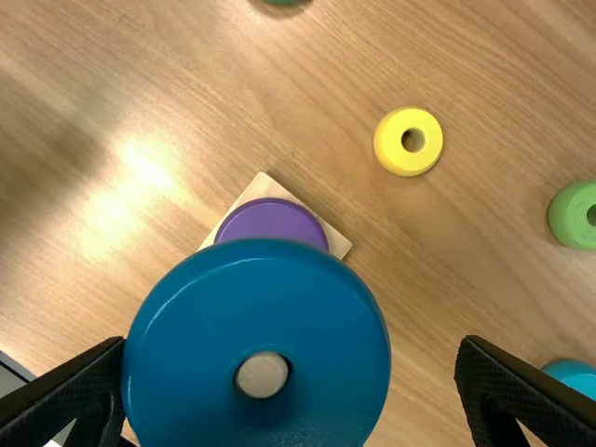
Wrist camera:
Query: How broad is the peg in centimeters? Tell me briefly.
Result: roughly 1.2 cm
Query: Estimate how far from the lens the peg is. [centimeters] Answer in a sentence.
Result: I'd say 8.3 cm.
